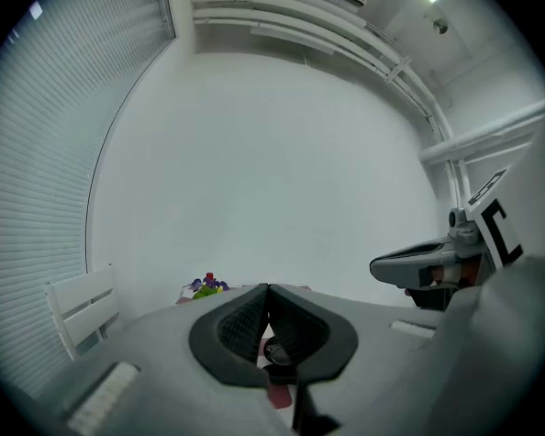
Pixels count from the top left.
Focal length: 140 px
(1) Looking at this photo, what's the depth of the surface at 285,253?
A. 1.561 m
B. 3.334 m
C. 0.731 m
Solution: C
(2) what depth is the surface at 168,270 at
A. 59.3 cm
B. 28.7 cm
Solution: A
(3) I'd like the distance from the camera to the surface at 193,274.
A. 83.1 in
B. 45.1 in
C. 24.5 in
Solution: C
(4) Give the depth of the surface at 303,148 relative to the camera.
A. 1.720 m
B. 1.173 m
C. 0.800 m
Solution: C
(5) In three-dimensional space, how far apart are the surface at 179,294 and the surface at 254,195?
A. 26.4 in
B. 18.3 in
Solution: A
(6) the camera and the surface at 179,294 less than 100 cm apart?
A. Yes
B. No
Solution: A
